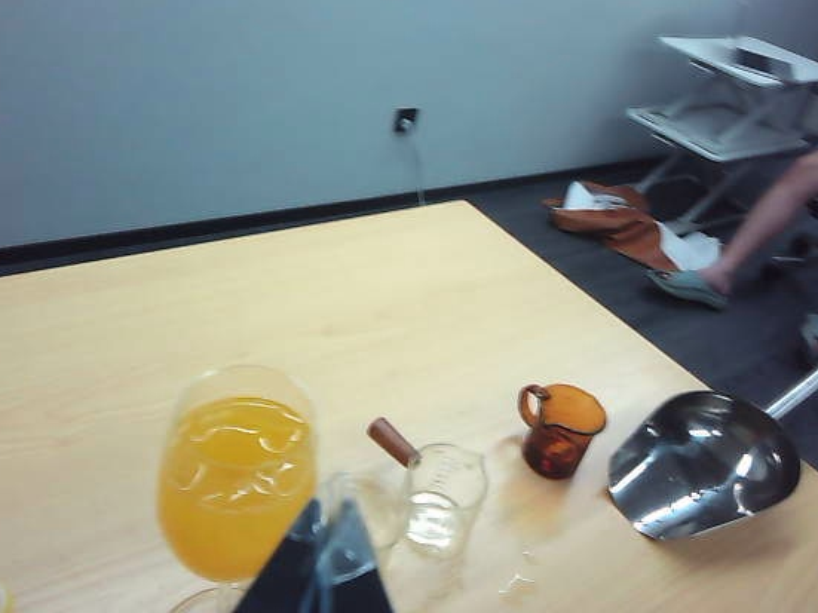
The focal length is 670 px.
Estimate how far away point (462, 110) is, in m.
2.591
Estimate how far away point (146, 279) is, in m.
0.704
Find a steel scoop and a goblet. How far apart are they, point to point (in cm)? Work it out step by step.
Steel scoop: at (699, 462), depth ≈ 60.2 cm
Goblet: at (235, 487), depth ≈ 29.7 cm
Difference across the image ≈ 35.1 cm
Depth difference = 60.2 − 29.7 = 30.5 cm
Total distance = √(difference across the image² + depth difference²) = √(35.1² + 30.5²) = 46.5 cm
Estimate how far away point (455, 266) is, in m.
0.843
